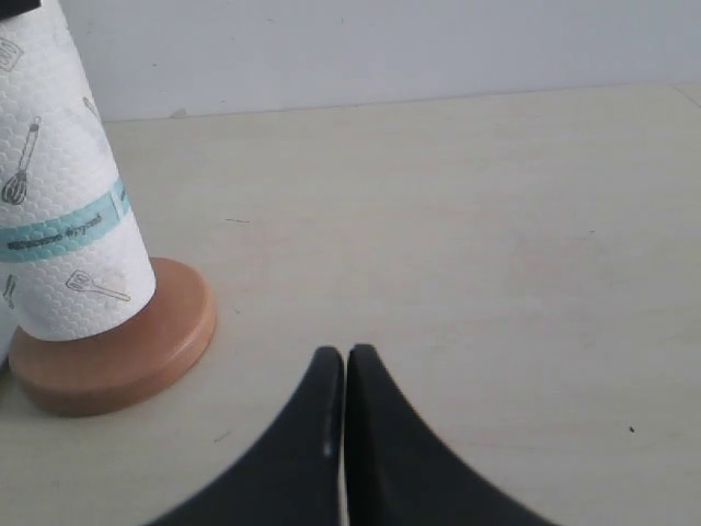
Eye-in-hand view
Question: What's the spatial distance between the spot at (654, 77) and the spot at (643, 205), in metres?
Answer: 0.272 m

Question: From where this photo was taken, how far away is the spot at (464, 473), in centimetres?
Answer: 7.1 cm

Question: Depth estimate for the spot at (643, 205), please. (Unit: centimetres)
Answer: 44.3 cm

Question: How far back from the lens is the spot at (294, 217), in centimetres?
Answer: 47.1 cm

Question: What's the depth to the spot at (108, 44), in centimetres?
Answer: 62.0 cm

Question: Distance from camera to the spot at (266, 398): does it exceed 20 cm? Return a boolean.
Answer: true

